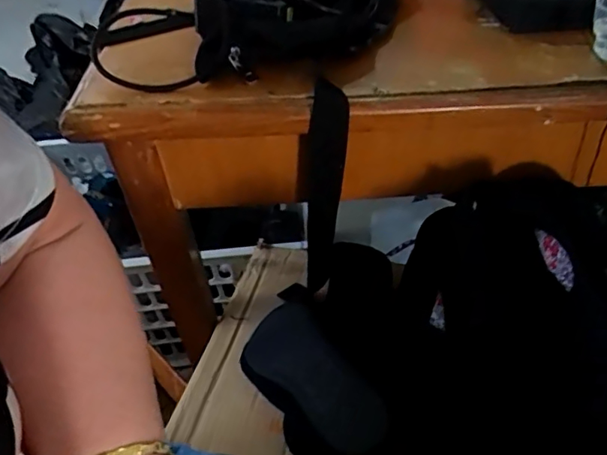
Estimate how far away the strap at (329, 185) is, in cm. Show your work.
Endpoints: (333, 83), (311, 293)
Real size ≈ 21.4 cm
Size in pixels = √((333 - 311)² + (293 - 83)²) = 211 px
Focal length ≈ 520 px
Depth = focal length × real size / size in pixels = 520 × 21.4 / 211 = 52.7 cm
